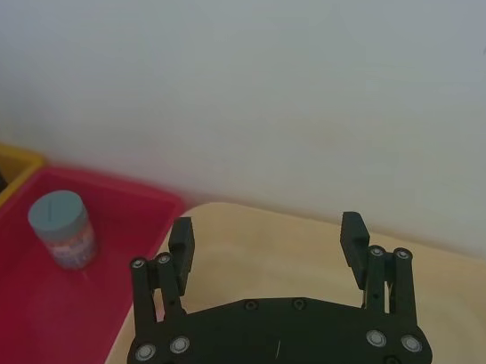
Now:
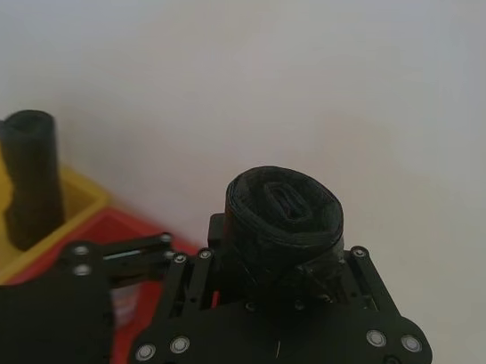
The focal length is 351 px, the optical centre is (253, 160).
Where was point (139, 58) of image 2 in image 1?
[7, 10]
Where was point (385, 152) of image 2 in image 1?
[247, 37]
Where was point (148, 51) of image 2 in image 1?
[11, 0]
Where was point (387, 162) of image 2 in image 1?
[252, 46]
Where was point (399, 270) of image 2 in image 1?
[301, 145]
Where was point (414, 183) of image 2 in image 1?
[281, 59]
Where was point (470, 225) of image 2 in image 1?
[339, 84]
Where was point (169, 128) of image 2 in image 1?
[65, 73]
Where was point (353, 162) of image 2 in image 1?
[226, 55]
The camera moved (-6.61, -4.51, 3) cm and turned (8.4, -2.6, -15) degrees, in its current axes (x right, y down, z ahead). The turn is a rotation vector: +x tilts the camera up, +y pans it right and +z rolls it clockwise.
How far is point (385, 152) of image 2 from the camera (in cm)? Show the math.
Match in image 1: (247, 37)
Lens distortion: small
Corrected for the turn = (247, 37) rotated by (-8.4, 2.6, 15) degrees = (287, 96)
Disparity in x = 287 - 385 = -98 px
Pixels from centre = 287 - 253 = 34 px
Depth = (focal length × move right - pixels from centre × move ahead) / disparity = (351 × (-6.61) - 34 × 3) / (-98) = (-2320.11 - 102) / (-98) = -2422.11 / (-98) = 24.7 cm
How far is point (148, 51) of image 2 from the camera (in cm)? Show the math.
Match in image 1: (11, 0)
Lens distortion: small
Corrected for the turn = (11, 0) rotated by (-8.4, 2.6, 15) degrees = (86, 12)
Disparity in x = 86 - 148 = -62 px
Pixels from centre = 86 - 253 = -167 px
Depth = (focal length × move right - pixels from centre × move ahead) / disparity = (351 × (-6.61) - (-167) × 3) / (-62) = (-2320.11 - (-501)) / (-62) = -1819.11 / (-62) = 29.3 cm
